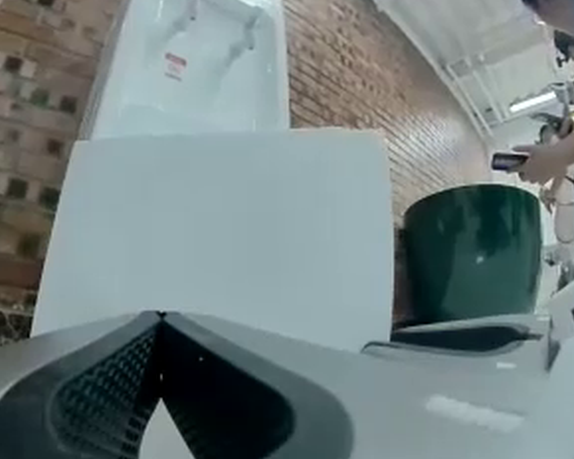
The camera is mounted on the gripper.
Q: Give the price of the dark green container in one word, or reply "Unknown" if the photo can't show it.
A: Unknown
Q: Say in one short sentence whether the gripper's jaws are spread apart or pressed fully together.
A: The gripper's jaws are spread apart.
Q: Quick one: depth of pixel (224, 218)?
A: 9 in
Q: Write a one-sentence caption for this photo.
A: A gripper hovers near a plain white panel, with a white basin behind it and a dark green container off to the right.
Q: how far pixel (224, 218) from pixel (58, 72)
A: 26 in
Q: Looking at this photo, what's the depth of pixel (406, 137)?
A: 77 in
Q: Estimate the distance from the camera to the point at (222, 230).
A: 8 in
